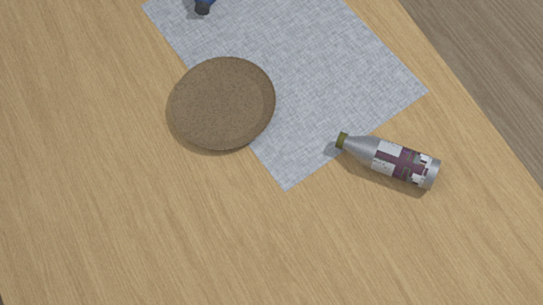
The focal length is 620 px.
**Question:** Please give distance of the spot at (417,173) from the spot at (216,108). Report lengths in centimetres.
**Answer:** 39 centimetres

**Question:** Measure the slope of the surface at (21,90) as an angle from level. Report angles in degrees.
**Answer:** 0 deg

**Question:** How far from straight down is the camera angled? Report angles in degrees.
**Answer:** 23 deg

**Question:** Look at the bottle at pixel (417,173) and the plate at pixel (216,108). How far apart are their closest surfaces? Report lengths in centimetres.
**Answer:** 13 centimetres

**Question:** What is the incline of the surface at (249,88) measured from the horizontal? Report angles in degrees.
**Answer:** 0 deg

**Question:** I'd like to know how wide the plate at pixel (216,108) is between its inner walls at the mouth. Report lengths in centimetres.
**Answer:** 19 centimetres

